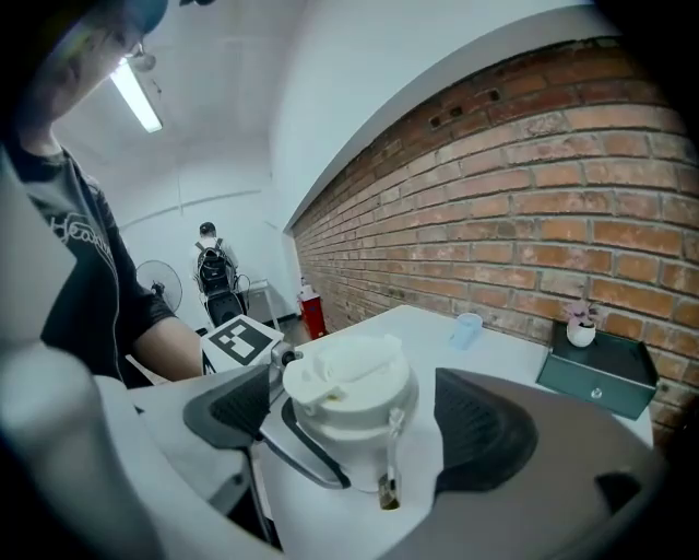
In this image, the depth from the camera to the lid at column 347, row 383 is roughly 8.0 centimetres.
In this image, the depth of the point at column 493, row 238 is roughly 32.7 centimetres.
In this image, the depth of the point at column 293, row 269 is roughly 240.7 centimetres.
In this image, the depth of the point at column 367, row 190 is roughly 69.6 centimetres.
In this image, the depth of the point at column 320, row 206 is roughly 119.6 centimetres.
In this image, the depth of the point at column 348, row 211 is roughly 88.0 centimetres.
